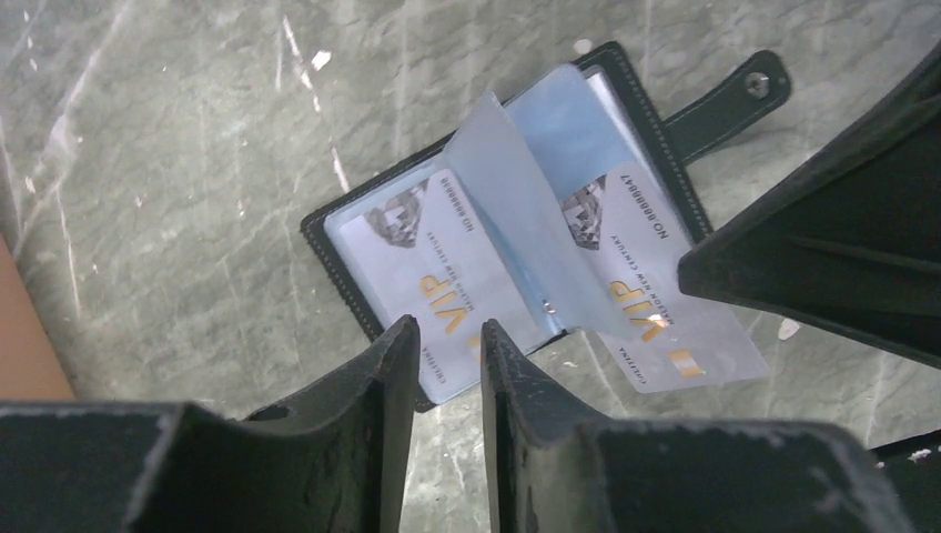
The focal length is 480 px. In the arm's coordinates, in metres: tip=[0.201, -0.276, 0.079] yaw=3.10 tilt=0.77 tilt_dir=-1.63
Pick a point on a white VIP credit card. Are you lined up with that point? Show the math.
White VIP credit card: at (426, 258)
Spot straight below the gripper: (452, 294)
Offset right in the picture ~ -0.012 m
Offset up in the picture ~ 0.016 m
Picture right, in the arm's axes = (cos(yaw), sin(yaw)) = (cos(3.10), sin(3.10)) = (-0.999, 0.042)
Picture up, in the arm's axes = (-sin(yaw), cos(yaw)) = (-0.042, -0.999)
Move = offset right * picture right + offset up * picture up = -0.012 * (-0.999, 0.042) + 0.016 * (-0.042, -0.999) = (0.011, -0.016) m
New position = tip + move = (0.201, -0.276) + (0.011, -0.016) = (0.212, -0.292) m
Distance to move = sqrt(0.011**2 + (-0.016)**2) = 0.019 m
Lined up (within 0.02 m)? 0.019 < 0.02, so yes
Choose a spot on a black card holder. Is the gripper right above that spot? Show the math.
Black card holder: at (680, 138)
Spot straight below the gripper: (452, 294)
Offset right in the picture ~ 0.098 m
Offset up in the picture ~ 0.068 m
Picture right, in the arm's axes = (cos(yaw), sin(yaw)) = (cos(3.10), sin(3.10)) = (-0.999, 0.042)
Picture up, in the arm's axes = (-sin(yaw), cos(yaw)) = (-0.042, -0.999)
Move = offset right * picture right + offset up * picture up = 0.098 * (-0.999, 0.042) + 0.068 * (-0.042, -0.999) = (-0.101, -0.064) m
New position = tip + move = (0.201, -0.276) + (-0.101, -0.064) = (0.100, -0.340) m
Distance to move = sqrt((-0.101)**2 + (-0.064)**2) = 0.120 m
Lined up (within 0.02 m)? 0.120 >= 0.02, so no
